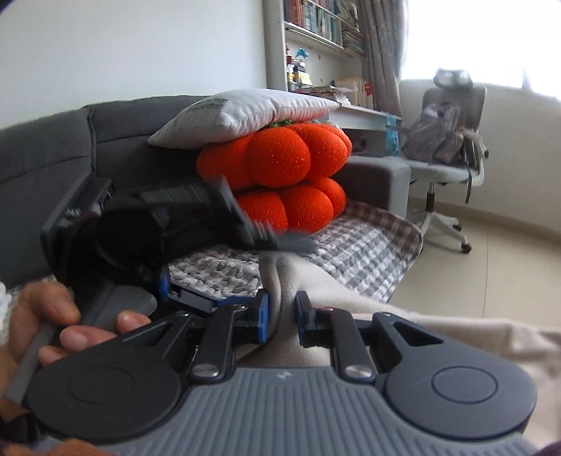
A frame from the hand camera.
the spot at pixel (279, 65) z-depth: 47 inches
proximity winner the white pillow @ (238, 112) vs the grey office chair @ (431, 170): the white pillow
viewer distance to the orange lobed pumpkin-shaped cushion @ (281, 175): 19 inches
distance between the spot at pixel (158, 174) and the white pillow @ (238, 112): 14 inches
the spot at pixel (158, 174) z-depth: 26 inches
estimated depth of the spot at pixel (88, 231): 5 inches
the spot at pixel (214, 53) distance from viewpoint: 39 inches
